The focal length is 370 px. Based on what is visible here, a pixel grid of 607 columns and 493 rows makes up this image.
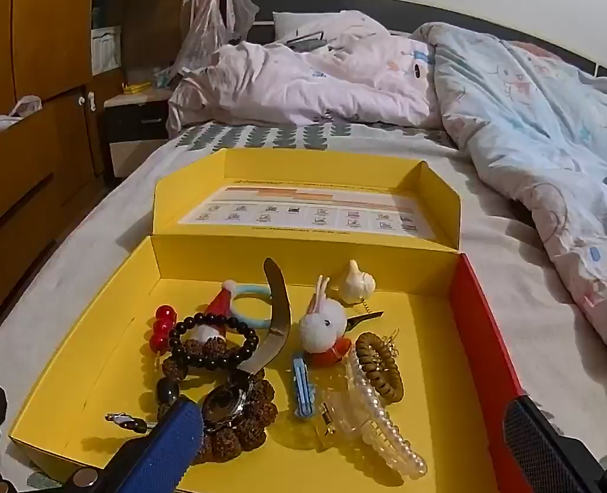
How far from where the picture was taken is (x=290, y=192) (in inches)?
20.07

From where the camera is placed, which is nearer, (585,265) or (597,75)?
(585,265)

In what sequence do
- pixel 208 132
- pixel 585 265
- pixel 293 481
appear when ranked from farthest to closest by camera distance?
pixel 208 132
pixel 585 265
pixel 293 481

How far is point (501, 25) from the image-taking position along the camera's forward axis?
1.305 m

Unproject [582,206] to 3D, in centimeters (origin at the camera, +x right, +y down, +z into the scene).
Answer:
(38.1, -7.1, 40.2)

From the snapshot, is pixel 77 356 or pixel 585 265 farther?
pixel 585 265

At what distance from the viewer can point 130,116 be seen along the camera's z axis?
1.375 m

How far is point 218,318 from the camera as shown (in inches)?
11.35

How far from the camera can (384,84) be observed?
92.0 cm

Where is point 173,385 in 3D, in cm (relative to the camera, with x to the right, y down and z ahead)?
(-9.5, 9.4, 23.5)

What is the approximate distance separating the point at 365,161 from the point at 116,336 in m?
0.435

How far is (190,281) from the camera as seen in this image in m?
0.387

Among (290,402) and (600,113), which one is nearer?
(290,402)

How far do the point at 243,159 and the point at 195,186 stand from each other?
0.448 feet

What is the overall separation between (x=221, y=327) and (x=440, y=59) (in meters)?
1.023

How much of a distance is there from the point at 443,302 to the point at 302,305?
142 millimetres

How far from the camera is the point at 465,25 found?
52.39 inches

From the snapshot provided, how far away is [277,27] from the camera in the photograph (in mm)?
1267

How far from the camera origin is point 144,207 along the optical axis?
1.654 feet

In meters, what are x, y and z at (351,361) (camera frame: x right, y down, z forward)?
(0.032, 0.079, 0.243)

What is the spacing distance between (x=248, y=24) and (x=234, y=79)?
0.597 m

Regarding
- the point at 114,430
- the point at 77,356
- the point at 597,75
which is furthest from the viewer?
the point at 597,75

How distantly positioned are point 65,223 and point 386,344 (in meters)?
1.460
